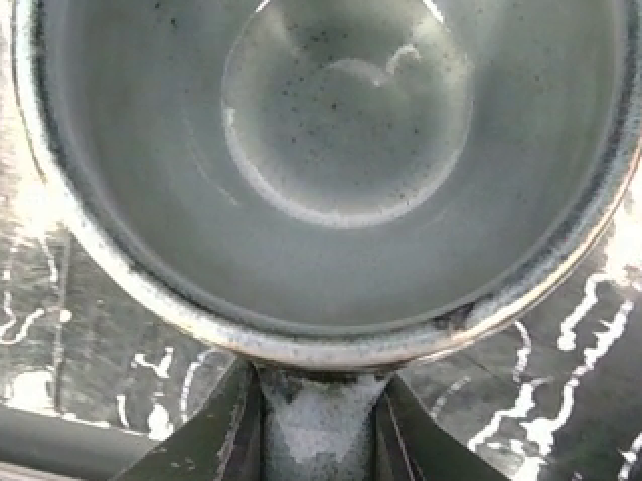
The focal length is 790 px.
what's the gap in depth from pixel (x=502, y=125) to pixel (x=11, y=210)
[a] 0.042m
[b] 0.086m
b
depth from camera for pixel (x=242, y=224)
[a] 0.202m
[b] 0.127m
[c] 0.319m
b
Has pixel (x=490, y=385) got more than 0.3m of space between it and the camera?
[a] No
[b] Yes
a
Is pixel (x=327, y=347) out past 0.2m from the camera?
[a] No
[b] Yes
a
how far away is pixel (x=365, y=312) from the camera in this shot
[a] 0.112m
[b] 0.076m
a
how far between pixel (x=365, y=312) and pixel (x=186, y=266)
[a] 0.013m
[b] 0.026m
b
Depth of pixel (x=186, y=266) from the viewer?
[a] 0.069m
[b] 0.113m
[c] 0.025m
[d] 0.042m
b
